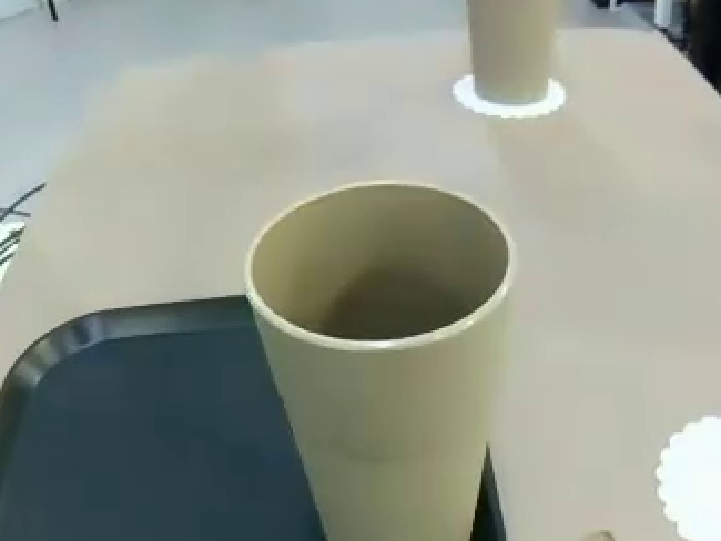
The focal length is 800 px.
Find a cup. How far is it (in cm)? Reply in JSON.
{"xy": [380, 280], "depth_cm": 29.6}
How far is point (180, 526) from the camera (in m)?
0.376
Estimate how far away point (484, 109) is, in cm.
63.5
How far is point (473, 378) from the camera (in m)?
0.237
